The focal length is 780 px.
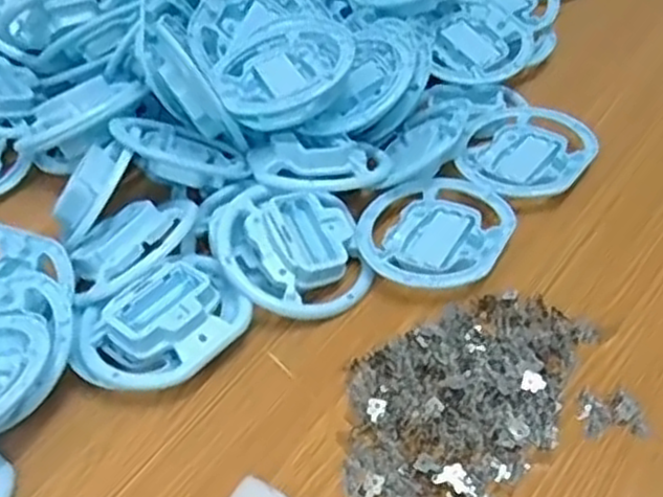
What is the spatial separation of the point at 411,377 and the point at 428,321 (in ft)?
0.149

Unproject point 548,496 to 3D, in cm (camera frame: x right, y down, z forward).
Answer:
(11.5, 13.1, 39.5)

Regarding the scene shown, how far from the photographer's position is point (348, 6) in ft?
2.456

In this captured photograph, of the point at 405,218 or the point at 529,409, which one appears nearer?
the point at 529,409

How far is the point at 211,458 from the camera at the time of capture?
0.449m

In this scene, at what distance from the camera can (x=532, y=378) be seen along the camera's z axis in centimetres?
43.8

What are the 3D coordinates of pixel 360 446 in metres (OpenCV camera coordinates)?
(0.017, 0.111, 0.429)

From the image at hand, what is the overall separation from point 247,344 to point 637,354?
0.241m

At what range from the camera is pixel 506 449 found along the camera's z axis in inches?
16.16

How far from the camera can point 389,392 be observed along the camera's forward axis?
1.482ft

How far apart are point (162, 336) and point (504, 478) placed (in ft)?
0.703

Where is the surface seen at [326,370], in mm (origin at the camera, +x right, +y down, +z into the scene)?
(-2, 75, 475)

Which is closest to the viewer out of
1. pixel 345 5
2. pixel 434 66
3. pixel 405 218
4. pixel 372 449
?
pixel 372 449

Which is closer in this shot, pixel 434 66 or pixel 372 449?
pixel 372 449

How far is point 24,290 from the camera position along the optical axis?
50.7cm

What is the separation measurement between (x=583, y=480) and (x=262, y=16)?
1.456 feet

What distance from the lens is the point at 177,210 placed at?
54.6 cm

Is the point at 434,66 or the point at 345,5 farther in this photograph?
the point at 345,5

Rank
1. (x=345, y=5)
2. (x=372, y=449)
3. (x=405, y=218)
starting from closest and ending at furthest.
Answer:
(x=372, y=449), (x=405, y=218), (x=345, y=5)

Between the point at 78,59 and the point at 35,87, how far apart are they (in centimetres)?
5.4

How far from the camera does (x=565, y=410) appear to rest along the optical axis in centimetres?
43.1

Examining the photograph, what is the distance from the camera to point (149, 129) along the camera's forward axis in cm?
60.7

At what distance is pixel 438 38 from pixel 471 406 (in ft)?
1.196
